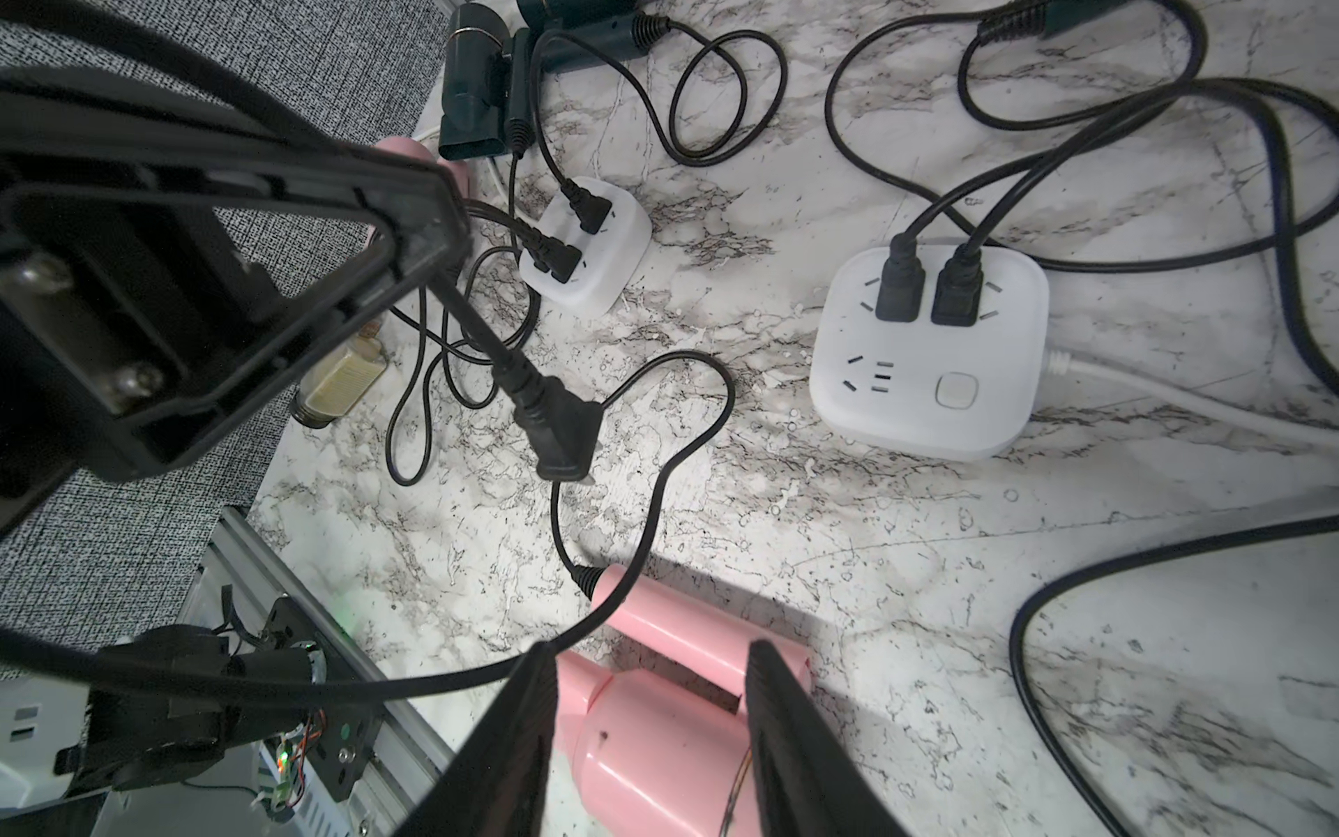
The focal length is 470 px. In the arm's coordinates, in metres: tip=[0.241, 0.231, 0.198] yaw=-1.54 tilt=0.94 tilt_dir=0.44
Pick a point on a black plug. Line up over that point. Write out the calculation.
Black plug: at (904, 274)
Spot straight below the gripper: (821, 630)
Gap right in the picture: about 0.066 m
Gap up in the picture: about 0.146 m
Picture right, in the arm's axes = (cos(yaw), sin(yaw)) = (cos(-1.54), sin(-1.54)) = (0.031, -1.000)
Picture up, in the arm's axes = (-sin(yaw), cos(yaw)) = (1.000, 0.031)
Move = gap right * picture right + gap up * picture up = 0.066 * (0.031, -1.000) + 0.146 * (1.000, 0.031) = (0.148, -0.061) m
Target = tip + move = (0.241, 0.231) + (0.148, -0.061) = (0.389, 0.170) m
Distance to move = sqrt(0.148^2 + (-0.061)^2) = 0.160 m
Already lined up (within 0.02 m)? 0.160 >= 0.02, so no
